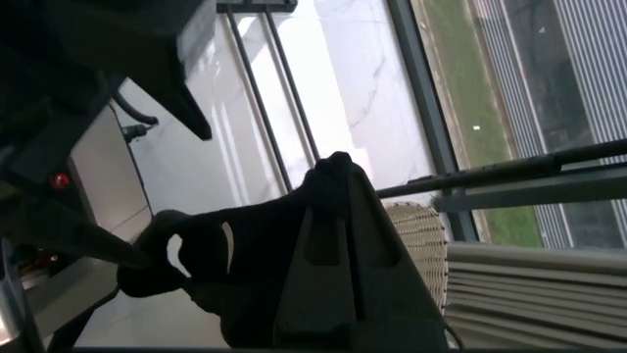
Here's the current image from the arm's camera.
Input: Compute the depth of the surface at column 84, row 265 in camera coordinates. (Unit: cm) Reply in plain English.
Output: The estimated depth of the surface at column 84, row 265 from the camera is 55.6 centimeters.
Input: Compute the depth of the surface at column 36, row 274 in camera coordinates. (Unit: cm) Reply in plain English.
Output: The estimated depth of the surface at column 36, row 274 from the camera is 60.3 centimeters.
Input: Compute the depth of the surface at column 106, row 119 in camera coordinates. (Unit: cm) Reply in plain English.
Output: The estimated depth of the surface at column 106, row 119 from the camera is 62.9 centimeters.
